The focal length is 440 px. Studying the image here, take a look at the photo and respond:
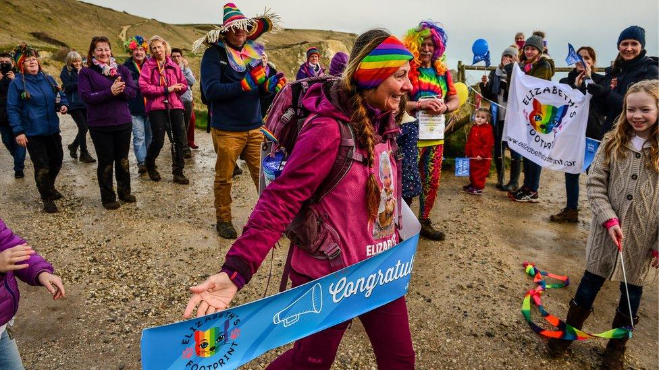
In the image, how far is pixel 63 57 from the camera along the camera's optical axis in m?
18.3

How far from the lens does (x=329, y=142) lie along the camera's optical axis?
1780 mm

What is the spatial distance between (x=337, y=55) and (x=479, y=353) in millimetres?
3189

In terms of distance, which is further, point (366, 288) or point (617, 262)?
point (617, 262)

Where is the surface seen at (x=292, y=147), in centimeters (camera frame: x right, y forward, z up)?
(-17, 207, 18)

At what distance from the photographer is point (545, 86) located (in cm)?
621

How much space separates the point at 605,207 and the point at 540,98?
3.89 meters

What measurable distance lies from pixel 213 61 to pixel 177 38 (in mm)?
29304

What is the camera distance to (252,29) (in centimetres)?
470

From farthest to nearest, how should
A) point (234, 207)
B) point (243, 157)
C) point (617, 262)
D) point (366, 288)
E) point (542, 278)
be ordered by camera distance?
point (234, 207) > point (243, 157) > point (542, 278) > point (617, 262) > point (366, 288)

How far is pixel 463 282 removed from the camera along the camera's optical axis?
422 centimetres

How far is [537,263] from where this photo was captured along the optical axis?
4.74 meters

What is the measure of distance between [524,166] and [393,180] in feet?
18.7

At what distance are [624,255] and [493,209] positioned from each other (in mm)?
3579

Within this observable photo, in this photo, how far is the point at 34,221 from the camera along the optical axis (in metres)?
5.42

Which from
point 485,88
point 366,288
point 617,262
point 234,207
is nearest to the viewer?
point 366,288

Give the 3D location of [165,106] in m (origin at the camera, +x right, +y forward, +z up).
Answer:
(-2.55, 6.81, 1.23)

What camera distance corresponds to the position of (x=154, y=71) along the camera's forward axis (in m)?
6.77

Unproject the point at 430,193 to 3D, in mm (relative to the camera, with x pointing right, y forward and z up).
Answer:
(1191, 5160, -96)

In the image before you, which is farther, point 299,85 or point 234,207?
point 234,207

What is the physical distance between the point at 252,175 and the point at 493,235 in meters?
3.05

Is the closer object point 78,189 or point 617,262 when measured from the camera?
point 617,262

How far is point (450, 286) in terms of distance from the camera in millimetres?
4137
